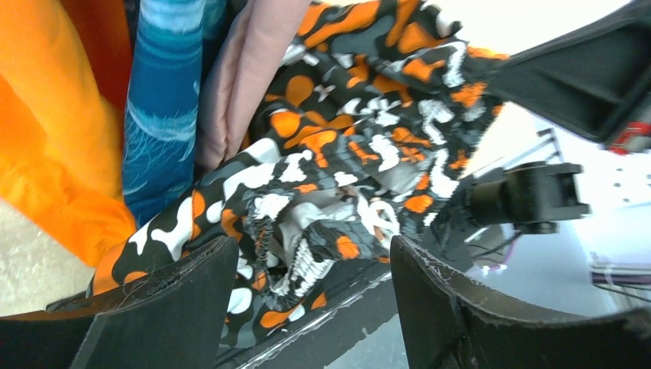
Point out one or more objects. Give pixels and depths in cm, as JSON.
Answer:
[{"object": "shorts", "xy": [345, 154], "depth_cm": 22.4}]

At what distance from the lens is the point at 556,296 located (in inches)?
23.04

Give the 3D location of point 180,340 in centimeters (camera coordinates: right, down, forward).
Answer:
(-4.2, 4.2, 9.1)

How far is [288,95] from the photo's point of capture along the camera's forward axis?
296mm

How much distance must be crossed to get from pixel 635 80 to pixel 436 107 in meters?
0.110

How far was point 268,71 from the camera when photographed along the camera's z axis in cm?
16.5

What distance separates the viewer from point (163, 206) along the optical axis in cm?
23.6

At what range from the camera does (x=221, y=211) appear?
0.211 m

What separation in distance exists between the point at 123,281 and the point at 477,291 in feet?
0.674

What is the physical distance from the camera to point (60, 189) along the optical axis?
0.267 m

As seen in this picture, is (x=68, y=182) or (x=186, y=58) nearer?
(x=186, y=58)

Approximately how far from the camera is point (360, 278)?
39.6cm

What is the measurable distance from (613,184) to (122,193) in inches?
18.64

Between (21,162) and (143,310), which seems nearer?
(143,310)

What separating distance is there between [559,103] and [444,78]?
0.070 m

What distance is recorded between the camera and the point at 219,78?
6.72 inches

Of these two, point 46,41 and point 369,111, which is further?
point 369,111

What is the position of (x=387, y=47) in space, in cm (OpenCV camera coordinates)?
(5.0, -12.4, 29.0)
